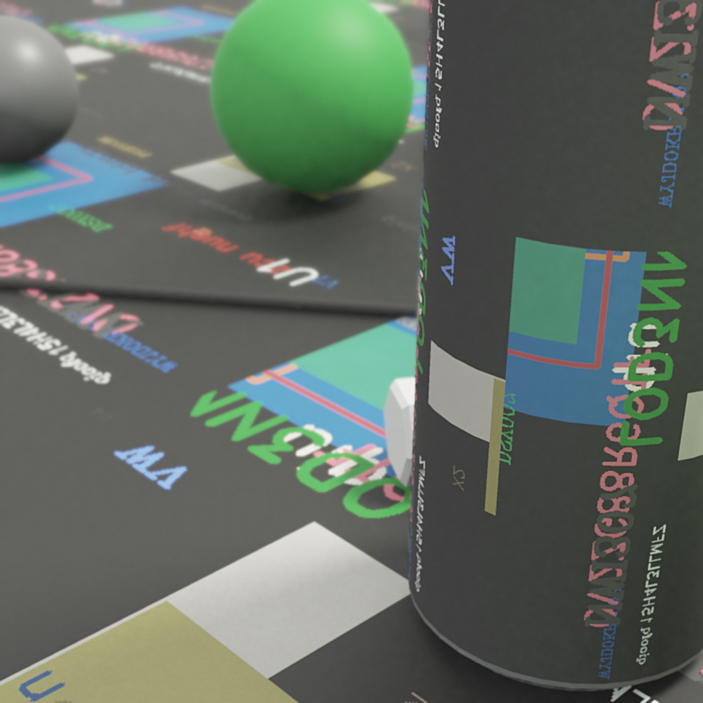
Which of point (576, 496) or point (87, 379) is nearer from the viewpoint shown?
point (576, 496)

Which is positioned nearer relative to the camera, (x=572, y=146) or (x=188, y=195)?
(x=572, y=146)

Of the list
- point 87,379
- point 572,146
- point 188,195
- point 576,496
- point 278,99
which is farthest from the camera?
point 188,195

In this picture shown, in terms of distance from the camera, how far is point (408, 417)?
23.6cm

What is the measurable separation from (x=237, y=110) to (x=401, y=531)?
7.44 inches

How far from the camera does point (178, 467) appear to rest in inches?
9.82

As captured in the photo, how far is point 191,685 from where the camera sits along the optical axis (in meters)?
0.191

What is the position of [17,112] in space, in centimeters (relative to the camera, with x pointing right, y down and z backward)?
(-11.2, -8.0, -40.7)

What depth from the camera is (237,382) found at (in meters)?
0.284

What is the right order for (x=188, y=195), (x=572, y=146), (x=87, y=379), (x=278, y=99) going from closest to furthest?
(x=572, y=146)
(x=87, y=379)
(x=278, y=99)
(x=188, y=195)

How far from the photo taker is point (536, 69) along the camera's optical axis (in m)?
0.149

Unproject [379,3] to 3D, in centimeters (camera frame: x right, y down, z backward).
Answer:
(1.7, -20.9, -73.1)

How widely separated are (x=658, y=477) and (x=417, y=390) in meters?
0.040

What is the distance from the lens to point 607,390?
163 mm

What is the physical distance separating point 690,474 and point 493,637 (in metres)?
0.040

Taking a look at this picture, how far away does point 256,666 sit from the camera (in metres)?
0.195

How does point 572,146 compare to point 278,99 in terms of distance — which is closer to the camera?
point 572,146

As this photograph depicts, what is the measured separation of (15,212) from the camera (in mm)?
388

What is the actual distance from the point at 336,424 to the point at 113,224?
0.145 metres

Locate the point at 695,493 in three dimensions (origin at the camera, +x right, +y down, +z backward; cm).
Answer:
(4.9, 2.0, -17.4)

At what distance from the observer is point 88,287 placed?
12.90 inches

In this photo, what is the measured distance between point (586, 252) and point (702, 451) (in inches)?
1.43

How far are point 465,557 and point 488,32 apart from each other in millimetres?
78
